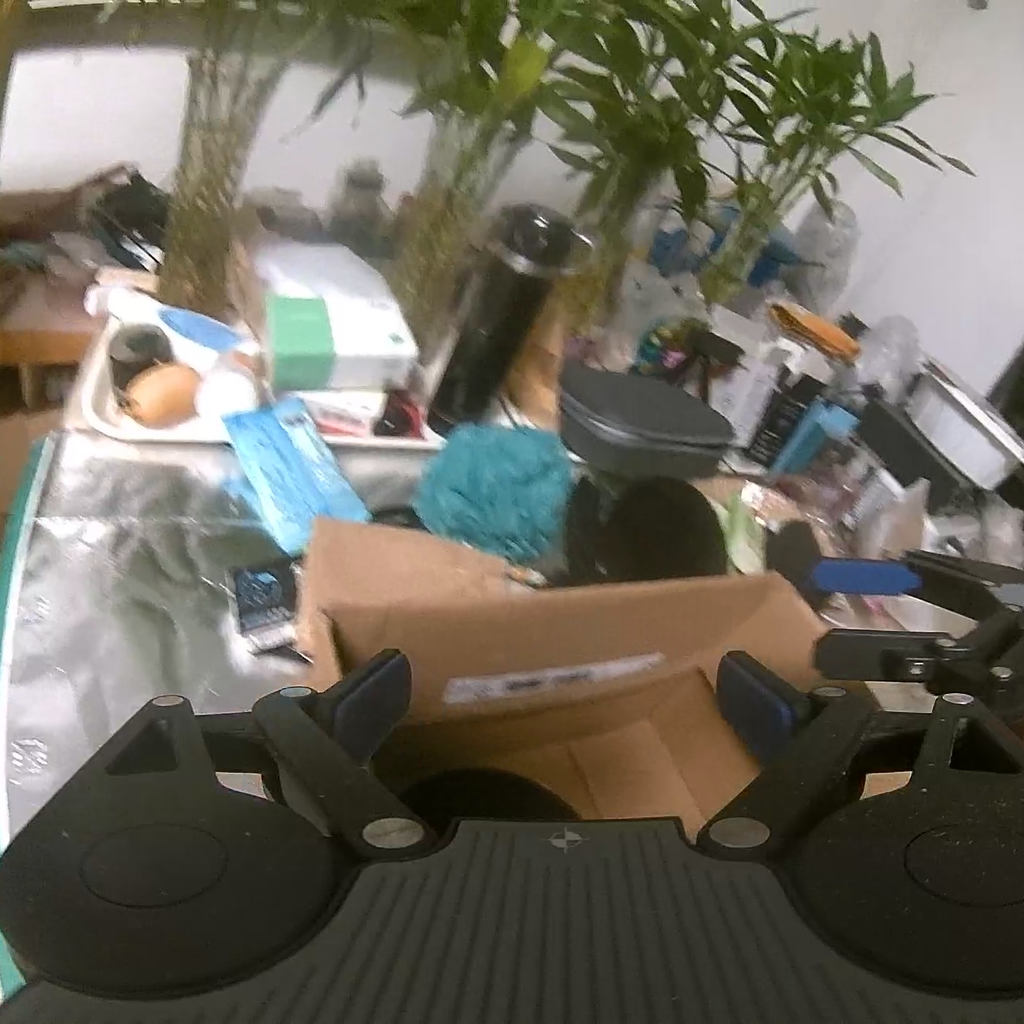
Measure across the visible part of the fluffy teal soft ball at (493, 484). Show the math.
Real size ~ 10.5 cm
Opposite edges: (430, 462), (565, 509)
Size in pixels = sqrt((565 - 430)**2 + (509 - 462)**2) = 143 px
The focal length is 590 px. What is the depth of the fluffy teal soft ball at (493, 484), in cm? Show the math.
Depth = focal length * real size / size in pixels = 590 * 10.5 / 143 = 43.3 cm
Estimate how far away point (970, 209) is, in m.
1.01
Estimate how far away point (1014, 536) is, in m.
0.86
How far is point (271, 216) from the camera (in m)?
0.71
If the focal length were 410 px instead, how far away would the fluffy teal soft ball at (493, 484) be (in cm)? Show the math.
Depth = focal length * real size / size in pixels = 410 * 10.5 / 143 = 30.1 cm
